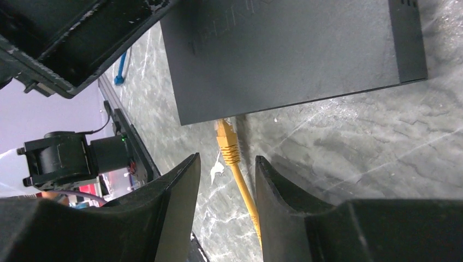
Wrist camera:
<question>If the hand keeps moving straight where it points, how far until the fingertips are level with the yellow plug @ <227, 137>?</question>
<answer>1.9cm.</answer>
